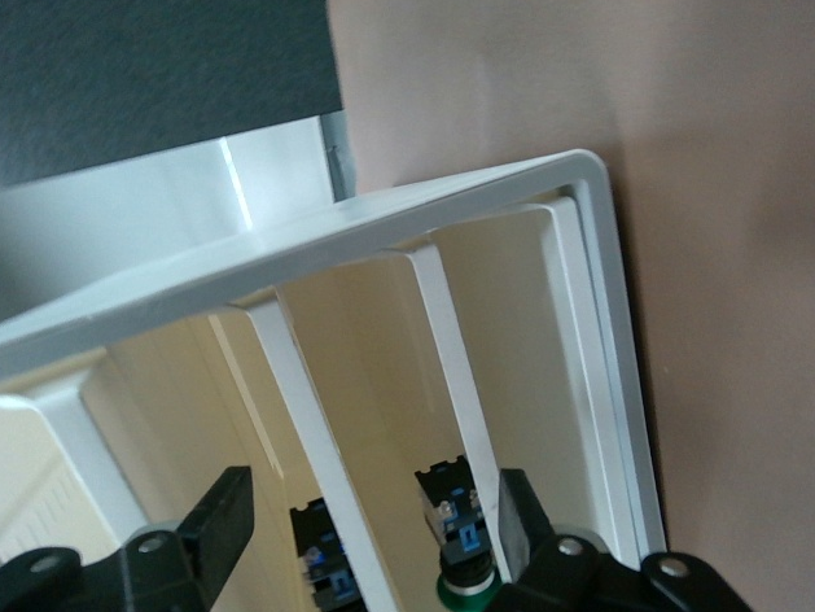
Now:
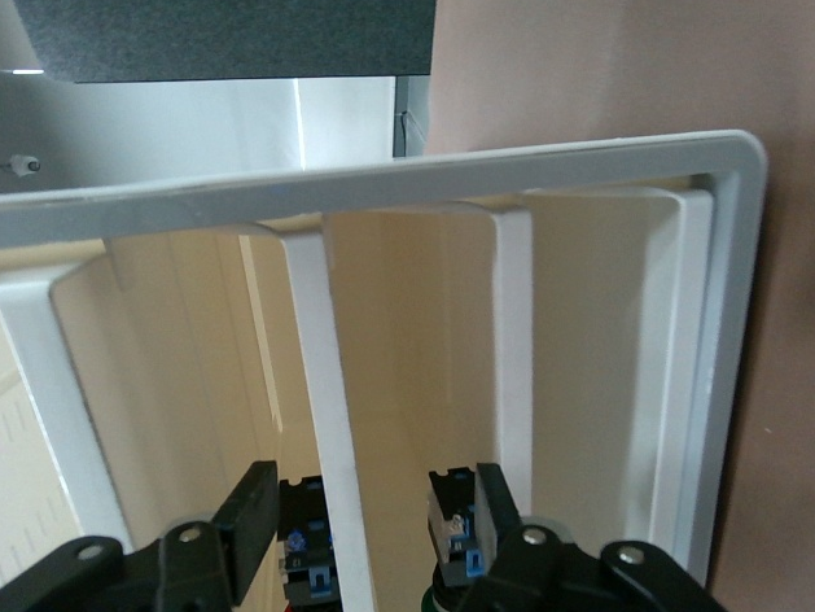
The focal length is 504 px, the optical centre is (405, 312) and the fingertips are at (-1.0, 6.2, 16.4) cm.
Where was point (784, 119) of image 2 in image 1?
[612, 132]
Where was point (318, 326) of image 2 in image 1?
[288, 374]
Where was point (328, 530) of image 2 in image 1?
[337, 539]
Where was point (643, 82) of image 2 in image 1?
[512, 112]
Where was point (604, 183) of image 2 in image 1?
[486, 211]
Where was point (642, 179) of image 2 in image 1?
[516, 200]
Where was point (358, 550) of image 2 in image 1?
[364, 546]
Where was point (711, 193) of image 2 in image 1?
[573, 198]
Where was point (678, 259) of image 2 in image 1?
[562, 253]
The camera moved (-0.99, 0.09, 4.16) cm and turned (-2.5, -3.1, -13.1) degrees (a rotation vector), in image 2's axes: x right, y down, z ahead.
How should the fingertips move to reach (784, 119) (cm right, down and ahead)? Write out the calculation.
Same point in image 1: (612, 132)
Lens distortion: small
Corrected for the turn = (612, 132) rotated by (2.5, 3.1, 13.1) degrees = (688, 159)
Shift in x = 688 − 784 = -96 px
Pixels from centre = 688 − 405 = 283 px
Depth = (focal length × move right − pixels from centre × move ahead) / shift = (504 × (-0.99) − 283 × 4.16) / (-96) = (-498.96 − 1177.28) / (-96) = -1676.24 / (-96) = 17.5 cm
Right of the camera ≈ 13.3 cm
Down from the camera ≈ -6.8 cm
Offset = (right, down, depth) − fingertips = (13.3, -6.8, 17.5) − (-1.0, 6.2, 16.4) = (14.3, -13.0, 1.1) cm
Would the fingertips close on that exact spot? no
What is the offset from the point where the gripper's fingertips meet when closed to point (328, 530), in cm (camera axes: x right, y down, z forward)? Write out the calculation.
Same point in image 1: (337, 539)
Lens distortion: small
Corrected for the turn = (337, 539) rotated by (2.5, 3.1, 13.1) degrees = (319, 494)
Shift in y = 494 − 530 = -36 px
Pixels from centre = 494 − 312 = 182 px
Depth = (focal length × move down − pixels from centre × move ahead) / shift = (504 × 0.09 − 182 × 4.16) / (-36) = (45.36 − 757.12) / (-36) = -711.76 / (-36) = 19.8 cm
Right of the camera = (x − centre x) × depth / focal length = (328 − 405) × 19.8 / 504 = -3.0 cm
Down from the camera = (y − centre y) × depth / focal length = (530 − 312) × 19.8 / 504 = 8.6 cm
Offset = (right, down, depth) − fingertips = (-3.0, 8.6, 19.8) − (-1.0, 6.2, 16.4) = (-2.0, 2.4, 3.4) cm
Would the fingertips close on that exact spot? no
